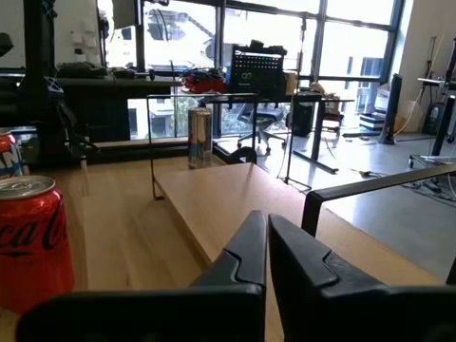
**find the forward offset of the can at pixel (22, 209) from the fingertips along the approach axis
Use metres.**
0.141

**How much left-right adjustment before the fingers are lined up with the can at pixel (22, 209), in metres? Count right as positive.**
-0.203

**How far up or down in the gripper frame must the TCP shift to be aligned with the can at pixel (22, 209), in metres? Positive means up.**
-0.067

